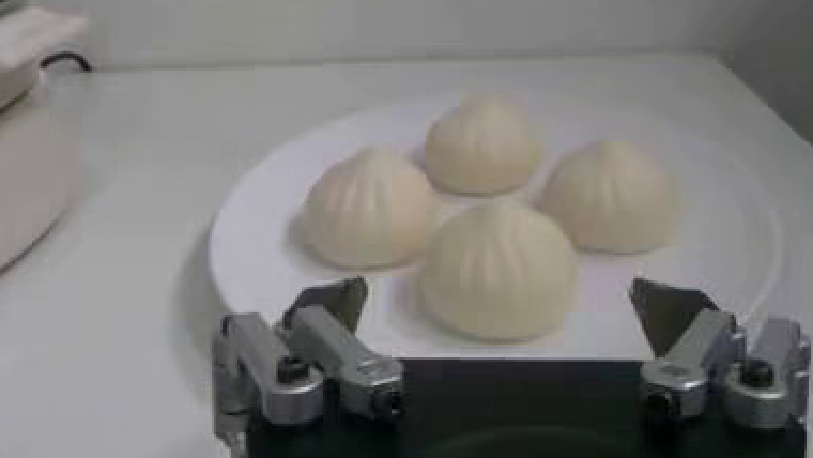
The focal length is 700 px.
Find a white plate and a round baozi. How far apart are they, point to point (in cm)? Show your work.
White plate: at (724, 253), depth ≈ 39.2 cm
Round baozi: at (371, 200), depth ≈ 37.8 cm
Gap across the image ≈ 19.8 cm
Depth gap = 39.2 - 37.8 = 1.4 cm
Straight-line distance = √(gap across the image² + depth gap²) = √(19.8² + 1.4²) = 19.8 cm
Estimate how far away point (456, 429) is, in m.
0.141
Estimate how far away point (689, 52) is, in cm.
71.0
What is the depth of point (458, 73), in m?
0.684
